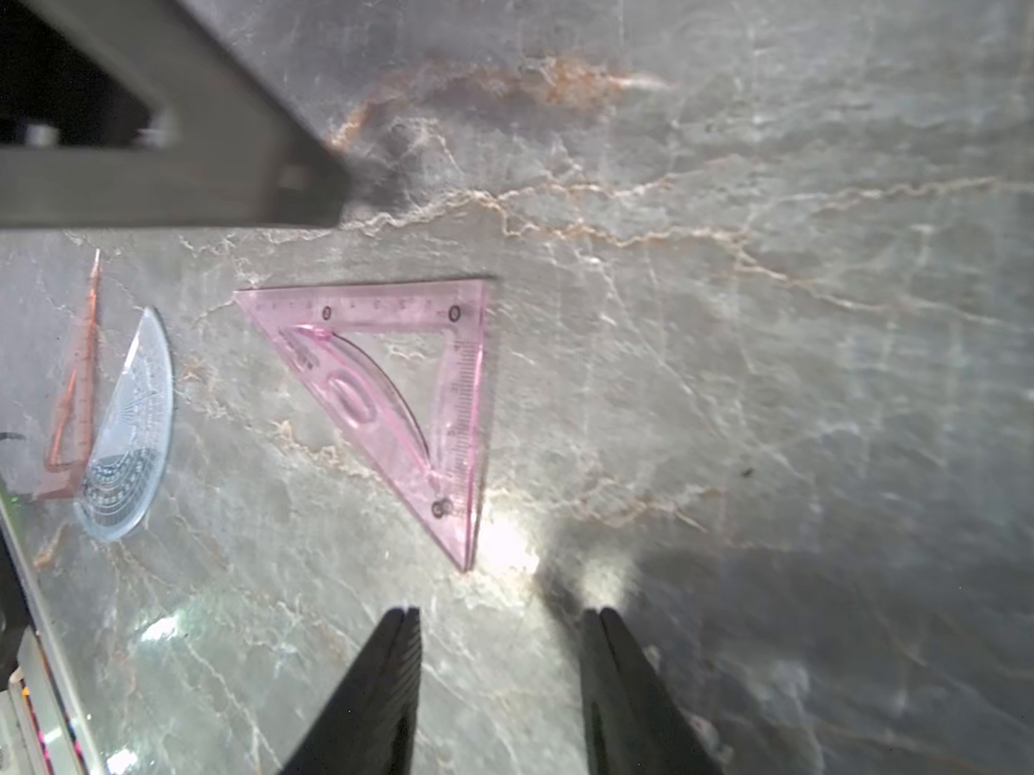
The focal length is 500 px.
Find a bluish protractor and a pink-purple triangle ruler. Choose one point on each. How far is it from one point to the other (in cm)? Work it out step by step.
Bluish protractor: pixel (132, 433), depth: about 22.2 cm
Pink-purple triangle ruler: pixel (441, 388), depth: about 13.4 cm
Difference across the image: about 15.0 cm
Depth difference = 22.2 - 13.4 = 8.8 cm
Distance = sqrt(difference across the image^2 + depth difference^2) = sqrt(15.0^2 + 8.8^2) = 17.4 cm
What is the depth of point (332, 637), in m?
0.148
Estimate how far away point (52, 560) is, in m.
0.263
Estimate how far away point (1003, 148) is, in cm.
8.0
